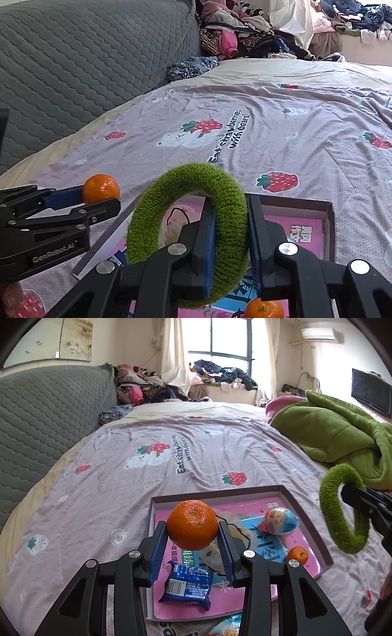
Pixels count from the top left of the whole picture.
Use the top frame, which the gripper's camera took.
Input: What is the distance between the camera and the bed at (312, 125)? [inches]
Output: Approximately 21.0 in.
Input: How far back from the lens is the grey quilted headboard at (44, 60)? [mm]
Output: Approximately 700 mm.
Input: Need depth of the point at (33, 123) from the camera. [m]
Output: Approximately 0.690 m.
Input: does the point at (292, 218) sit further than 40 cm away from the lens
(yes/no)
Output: No.
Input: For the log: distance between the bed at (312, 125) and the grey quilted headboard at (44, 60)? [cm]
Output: Approximately 93.8 cm.
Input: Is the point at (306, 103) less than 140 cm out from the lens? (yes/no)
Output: Yes.
